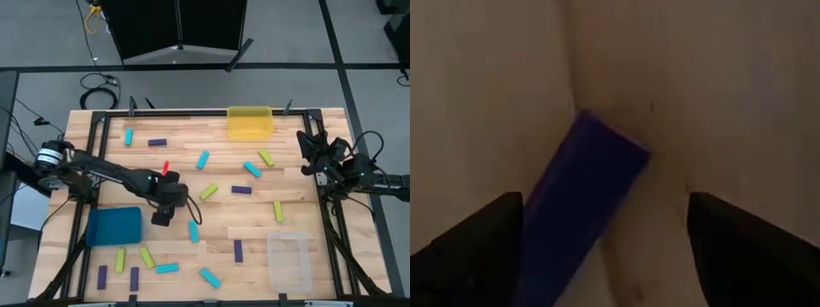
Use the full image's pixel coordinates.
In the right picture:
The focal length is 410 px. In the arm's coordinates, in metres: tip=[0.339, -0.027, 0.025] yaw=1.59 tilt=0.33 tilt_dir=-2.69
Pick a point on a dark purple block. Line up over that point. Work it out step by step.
Dark purple block: pixel (574, 215)
Going straight down, the gripper lands at: (611, 199)
Gap right in the picture ~ -0.012 m
Gap up in the picture ~ -0.005 m
Picture right, in the arm's axes = (cos(yaw), sin(yaw)) = (cos(1.59), sin(1.59)) = (-0.019, 1.000)
Picture up, in the arm's axes = (-sin(yaw), cos(yaw)) = (-1.000, -0.019)
Move = gap right * picture right + gap up * picture up = -0.012 * (-0.019, 1.000) + (-0.005) * (-1.000, -0.019) = (0.005, -0.012) m
New position = tip + move = (0.339, -0.027) + (0.005, -0.012) = (0.344, -0.039) m
Length of the move = sqrt(0.005**2 + (-0.012)**2) = 0.013 m
Lined up before the move (within 0.02 m)? 0.013 < 0.02, so yes
